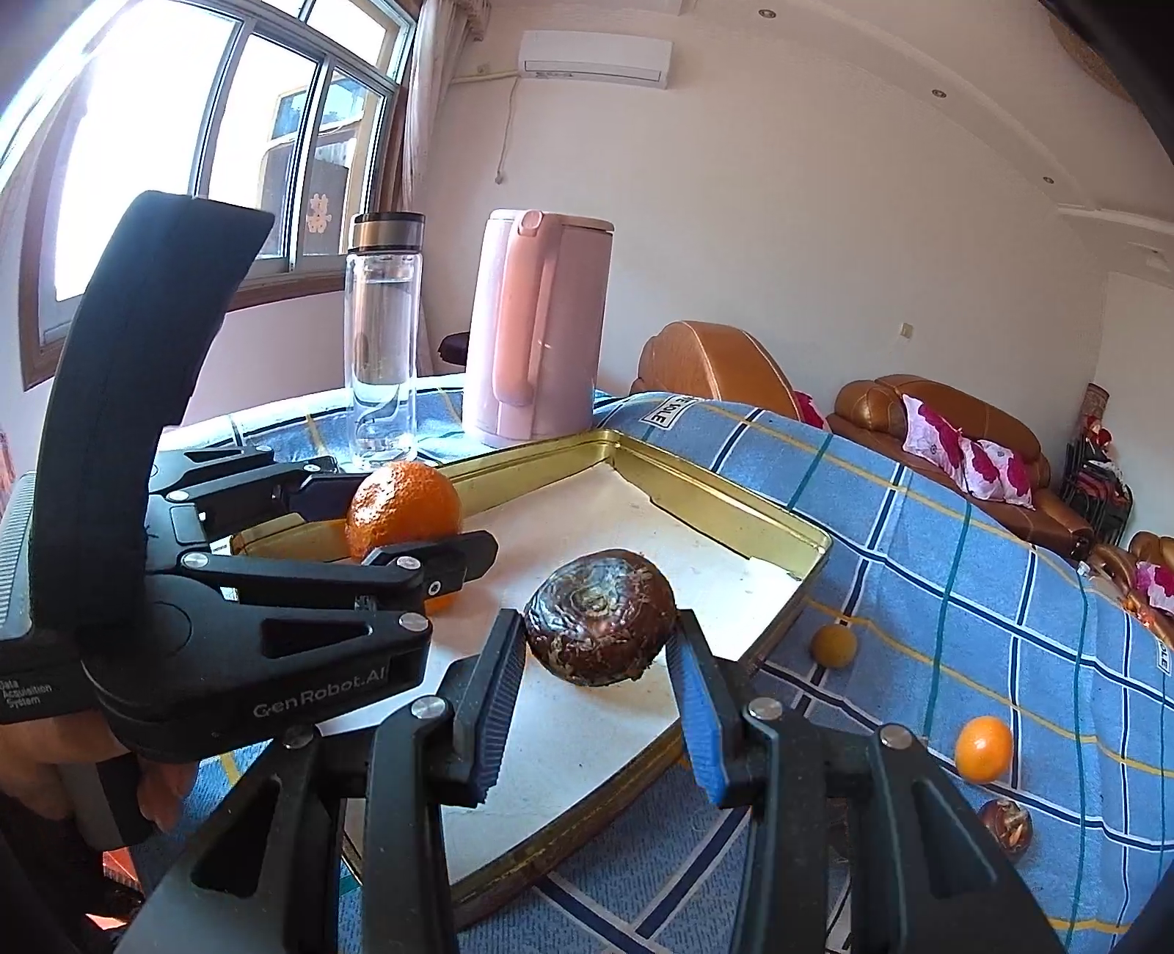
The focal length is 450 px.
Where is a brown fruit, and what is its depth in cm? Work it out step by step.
Location: (600, 617)
Edges: (558, 677), (644, 557)
Size in the image = sqrt((644 - 558)^2 + (677 - 557)^2) = 148 px
Real size: about 3.8 cm
Distance = focal length * real size / size in the image = 450 * 3.8 / 148 = 11.6 cm
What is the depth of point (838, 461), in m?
0.367
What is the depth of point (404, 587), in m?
0.113
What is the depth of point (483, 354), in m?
0.395
